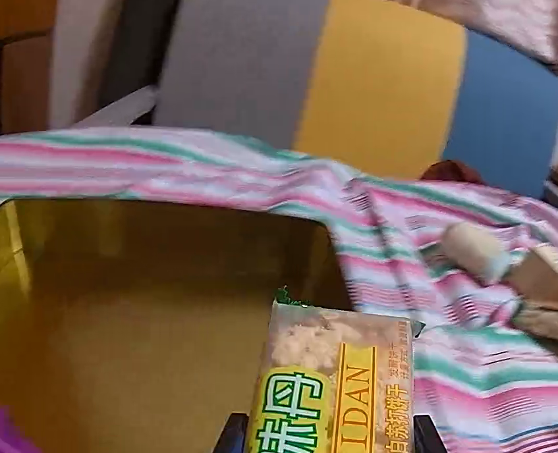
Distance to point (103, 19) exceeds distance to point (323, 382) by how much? 102.2 cm
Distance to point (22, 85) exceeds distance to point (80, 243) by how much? 70.9 cm
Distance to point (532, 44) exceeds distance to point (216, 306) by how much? 67.3 cm
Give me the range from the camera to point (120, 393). 20.0 cm
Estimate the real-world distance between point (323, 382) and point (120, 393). 14.7 cm
